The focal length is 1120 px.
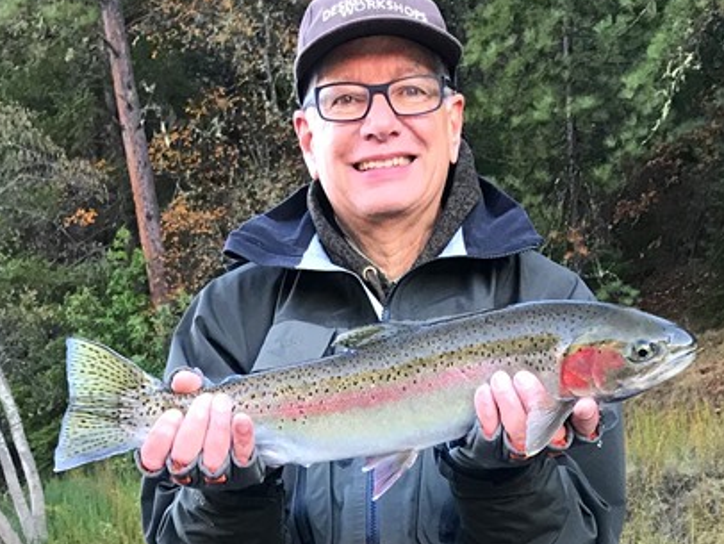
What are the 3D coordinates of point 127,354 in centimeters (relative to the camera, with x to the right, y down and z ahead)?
(-454, 159, 2177)

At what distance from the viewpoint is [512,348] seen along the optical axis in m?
2.83

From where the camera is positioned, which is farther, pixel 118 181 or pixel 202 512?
pixel 118 181

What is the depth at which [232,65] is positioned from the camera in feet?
71.8

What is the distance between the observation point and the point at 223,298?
3009 mm

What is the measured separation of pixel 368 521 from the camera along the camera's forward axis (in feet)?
8.76

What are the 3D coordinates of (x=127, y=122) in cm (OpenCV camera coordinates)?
(-467, -298, 2247)

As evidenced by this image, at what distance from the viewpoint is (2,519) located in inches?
640

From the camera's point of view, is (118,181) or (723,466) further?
(118,181)

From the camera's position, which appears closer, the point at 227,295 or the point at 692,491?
the point at 227,295

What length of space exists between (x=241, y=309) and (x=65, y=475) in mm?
16834

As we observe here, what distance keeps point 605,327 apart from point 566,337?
0.41ft

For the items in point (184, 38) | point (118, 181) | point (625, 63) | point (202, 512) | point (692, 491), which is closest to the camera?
point (202, 512)

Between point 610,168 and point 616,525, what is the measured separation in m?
16.1

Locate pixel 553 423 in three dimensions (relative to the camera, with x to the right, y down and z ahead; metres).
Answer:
(0.45, 0.35, 2.60)

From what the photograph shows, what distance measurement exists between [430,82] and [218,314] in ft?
2.76

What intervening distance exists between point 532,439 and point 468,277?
601 mm

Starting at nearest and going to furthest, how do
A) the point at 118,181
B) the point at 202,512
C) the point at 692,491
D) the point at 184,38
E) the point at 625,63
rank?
the point at 202,512, the point at 692,491, the point at 625,63, the point at 184,38, the point at 118,181

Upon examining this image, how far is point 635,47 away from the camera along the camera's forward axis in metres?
17.7

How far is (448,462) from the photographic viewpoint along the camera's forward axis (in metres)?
2.67

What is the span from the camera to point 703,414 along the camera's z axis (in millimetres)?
12965

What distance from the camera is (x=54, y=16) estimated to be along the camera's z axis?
20827 mm

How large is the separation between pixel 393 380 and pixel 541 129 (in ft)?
53.3
